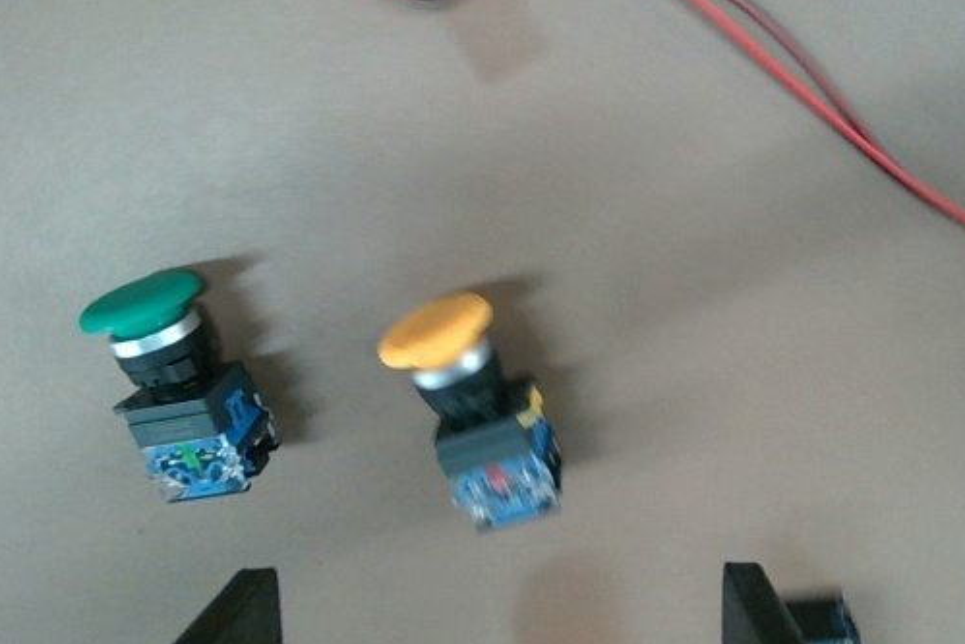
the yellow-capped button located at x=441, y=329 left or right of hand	left
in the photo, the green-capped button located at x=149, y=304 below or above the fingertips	above
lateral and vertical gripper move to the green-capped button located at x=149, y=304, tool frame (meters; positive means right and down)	-0.124, -0.053
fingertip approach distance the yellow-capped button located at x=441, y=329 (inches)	3.3
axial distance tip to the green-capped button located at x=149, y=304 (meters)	0.088
